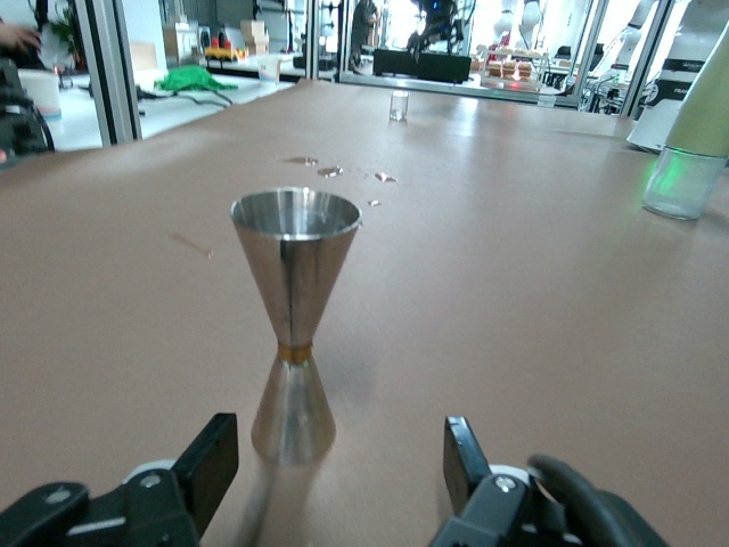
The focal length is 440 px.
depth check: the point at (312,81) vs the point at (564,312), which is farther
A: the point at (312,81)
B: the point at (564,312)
A: the point at (312,81)

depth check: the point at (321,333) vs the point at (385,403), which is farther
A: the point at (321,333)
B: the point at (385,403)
A: the point at (321,333)

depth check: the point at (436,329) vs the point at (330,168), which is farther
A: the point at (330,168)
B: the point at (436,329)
A: the point at (330,168)

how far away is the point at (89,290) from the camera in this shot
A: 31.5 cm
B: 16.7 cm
A: 31.5 cm

